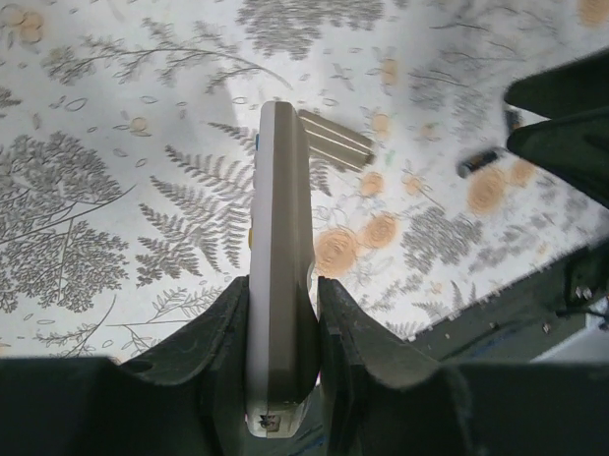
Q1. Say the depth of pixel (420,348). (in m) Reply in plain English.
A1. Looking through the camera, pixel (420,348) is about 0.391 metres away.

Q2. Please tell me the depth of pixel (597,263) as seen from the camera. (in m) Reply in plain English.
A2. The depth of pixel (597,263) is 0.445 metres.

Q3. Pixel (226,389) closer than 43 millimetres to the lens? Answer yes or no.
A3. no

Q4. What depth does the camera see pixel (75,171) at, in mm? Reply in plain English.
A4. Seen from the camera, pixel (75,171) lies at a depth of 227 millimetres.

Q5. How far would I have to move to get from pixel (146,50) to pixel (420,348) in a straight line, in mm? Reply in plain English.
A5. Measured point to point, pixel (146,50) and pixel (420,348) are 328 millimetres apart.

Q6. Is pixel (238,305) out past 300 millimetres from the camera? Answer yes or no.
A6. no

